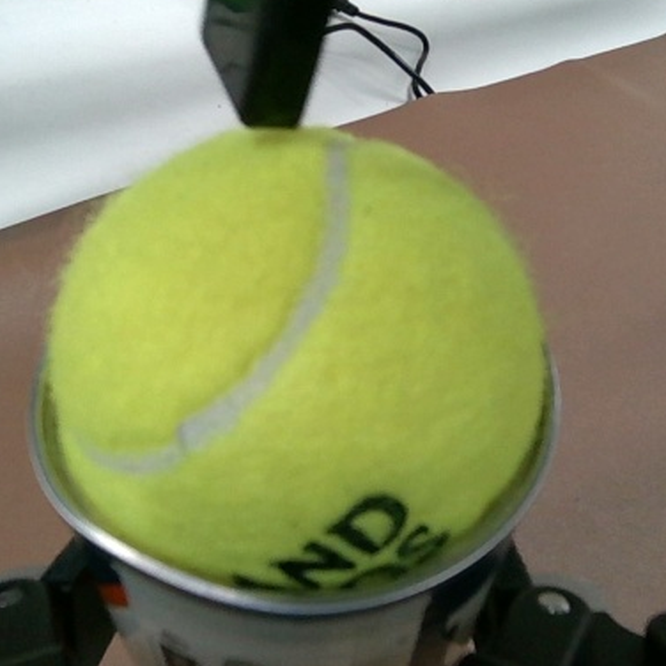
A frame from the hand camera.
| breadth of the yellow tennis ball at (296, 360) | 70 millimetres |
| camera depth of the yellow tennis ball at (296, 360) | 83 millimetres |
